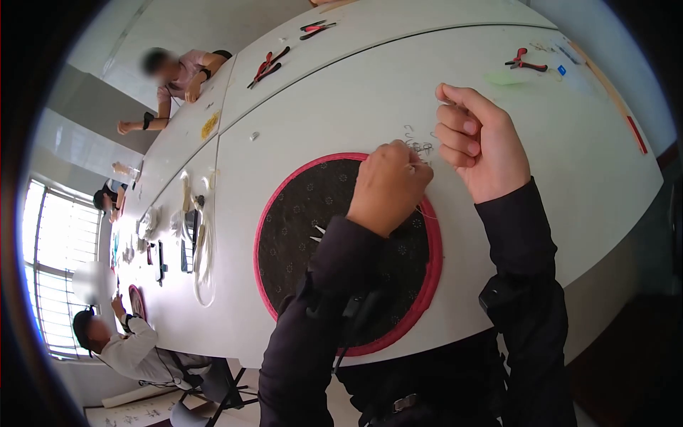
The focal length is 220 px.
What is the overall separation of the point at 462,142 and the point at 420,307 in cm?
19.8

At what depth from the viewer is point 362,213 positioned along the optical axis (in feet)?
0.66

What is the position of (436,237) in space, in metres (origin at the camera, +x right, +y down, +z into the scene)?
(0.103, 0.015, 0.266)

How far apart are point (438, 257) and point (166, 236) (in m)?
0.78

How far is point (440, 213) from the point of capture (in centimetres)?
27.2

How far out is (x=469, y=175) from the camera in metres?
0.18

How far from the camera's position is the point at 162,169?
625 mm

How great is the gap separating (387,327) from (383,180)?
0.604 feet

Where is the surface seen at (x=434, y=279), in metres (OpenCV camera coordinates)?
(0.099, 0.068, 0.256)

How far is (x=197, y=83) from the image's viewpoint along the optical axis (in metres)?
0.64

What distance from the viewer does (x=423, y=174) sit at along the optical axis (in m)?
0.23

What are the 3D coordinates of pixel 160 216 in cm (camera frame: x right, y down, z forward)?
(-72.3, -3.1, 56.5)

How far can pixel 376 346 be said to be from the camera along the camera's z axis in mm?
257

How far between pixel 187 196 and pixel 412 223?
1.966 feet

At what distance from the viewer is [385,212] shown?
0.20 meters

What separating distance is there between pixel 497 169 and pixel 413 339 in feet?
0.75

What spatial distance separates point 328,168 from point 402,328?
0.26 m

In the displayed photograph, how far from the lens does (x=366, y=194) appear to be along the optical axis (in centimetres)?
21.0
